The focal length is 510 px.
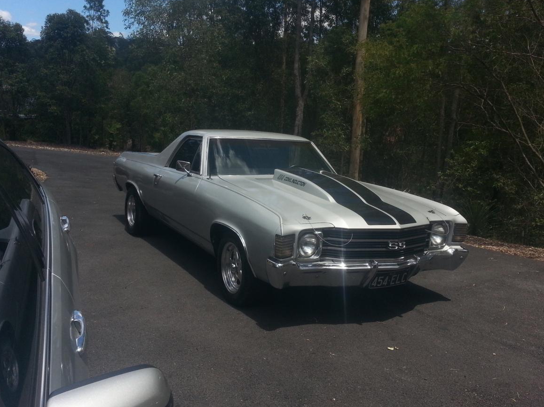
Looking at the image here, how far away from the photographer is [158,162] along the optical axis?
670 cm

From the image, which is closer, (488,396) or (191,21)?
(488,396)

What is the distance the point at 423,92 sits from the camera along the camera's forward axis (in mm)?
10491

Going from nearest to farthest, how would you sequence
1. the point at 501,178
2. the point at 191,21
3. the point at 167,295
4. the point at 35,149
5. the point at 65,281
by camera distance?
the point at 65,281 → the point at 167,295 → the point at 501,178 → the point at 191,21 → the point at 35,149

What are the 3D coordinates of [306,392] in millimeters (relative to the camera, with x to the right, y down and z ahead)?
(219, 1206, 3298)

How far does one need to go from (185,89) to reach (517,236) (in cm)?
1218

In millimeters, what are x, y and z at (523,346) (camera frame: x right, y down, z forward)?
(2025, 1153, 4156)

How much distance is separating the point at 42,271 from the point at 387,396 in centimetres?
226

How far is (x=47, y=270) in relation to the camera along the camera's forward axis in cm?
216

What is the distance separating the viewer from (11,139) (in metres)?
31.6

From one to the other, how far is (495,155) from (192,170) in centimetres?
887

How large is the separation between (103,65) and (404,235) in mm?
30608

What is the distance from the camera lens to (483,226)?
988 cm

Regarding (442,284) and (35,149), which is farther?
(35,149)

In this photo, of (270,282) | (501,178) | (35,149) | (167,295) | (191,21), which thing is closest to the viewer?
(270,282)

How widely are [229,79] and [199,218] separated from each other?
1639 cm

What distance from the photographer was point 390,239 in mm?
4379

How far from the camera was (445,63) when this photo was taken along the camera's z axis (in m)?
10.4

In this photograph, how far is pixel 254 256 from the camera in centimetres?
429

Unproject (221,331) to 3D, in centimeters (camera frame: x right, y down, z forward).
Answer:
(-41, 104, 417)

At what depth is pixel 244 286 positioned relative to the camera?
451 cm

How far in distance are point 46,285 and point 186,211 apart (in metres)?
3.55

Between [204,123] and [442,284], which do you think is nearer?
[442,284]
